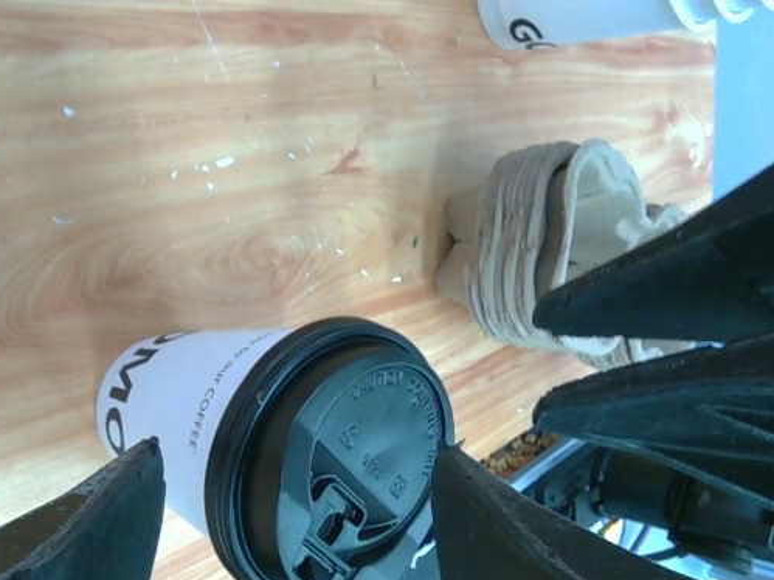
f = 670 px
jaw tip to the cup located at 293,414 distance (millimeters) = 28
